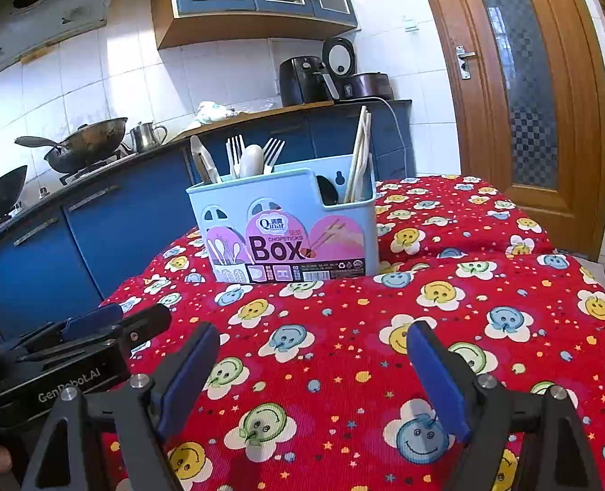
I want to know how far the spoon at (251, 161) is from the camera. [centimeters] Format: JSON
Answer:
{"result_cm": 29.7}
Can you tell if the light blue utensil box at (286, 228) is closer to the camera than the red smiley-face tablecloth at (470, 307)? Format: JSON
Answer:
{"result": false}
Which is more close to camera, point (183, 459) or point (177, 76)? Format: JSON
Answer:
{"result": "point (183, 459)"}
Find the difference in distance from the camera, point (527, 118) versus point (84, 291). [centimeters] Format: JSON
Answer:
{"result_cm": 30.5}
